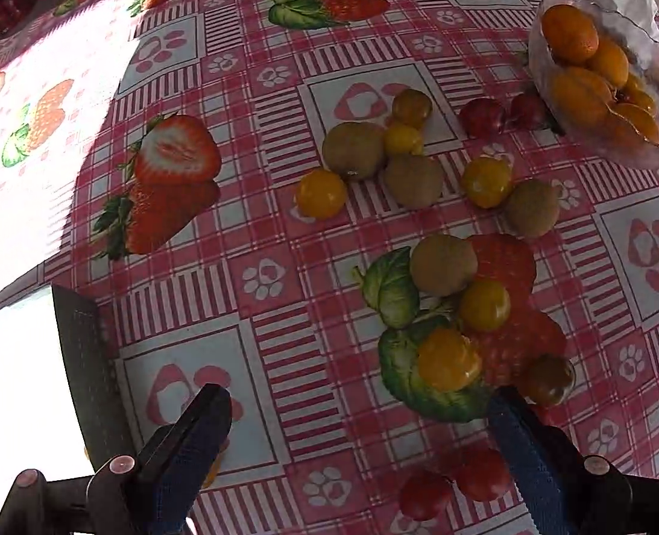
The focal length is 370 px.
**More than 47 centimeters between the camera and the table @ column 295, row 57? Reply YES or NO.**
NO

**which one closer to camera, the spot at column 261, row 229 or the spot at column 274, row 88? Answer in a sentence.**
The nearer to the camera, of the spot at column 261, row 229 and the spot at column 274, row 88, is the spot at column 261, row 229.

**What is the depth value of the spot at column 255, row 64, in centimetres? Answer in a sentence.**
The camera sees the spot at column 255, row 64 at a depth of 20.4 centimeters.

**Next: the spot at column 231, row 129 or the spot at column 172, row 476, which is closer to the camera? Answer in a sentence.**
Of the spot at column 231, row 129 and the spot at column 172, row 476, the shallower in depth is the spot at column 172, row 476.

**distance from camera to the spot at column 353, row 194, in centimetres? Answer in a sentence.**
The spot at column 353, row 194 appears at a camera distance of 17.1 centimeters.

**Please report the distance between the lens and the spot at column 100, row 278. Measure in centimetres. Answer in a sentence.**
Along the camera's viewing axis, the spot at column 100, row 278 is 17.1 centimeters out.

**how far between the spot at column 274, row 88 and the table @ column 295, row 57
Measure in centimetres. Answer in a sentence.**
Measured point to point, the spot at column 274, row 88 and the table @ column 295, row 57 are 2.9 centimeters apart.

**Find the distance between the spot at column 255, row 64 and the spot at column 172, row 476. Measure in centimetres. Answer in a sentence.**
A straight line from the spot at column 255, row 64 to the spot at column 172, row 476 would be 22.0 centimeters long.

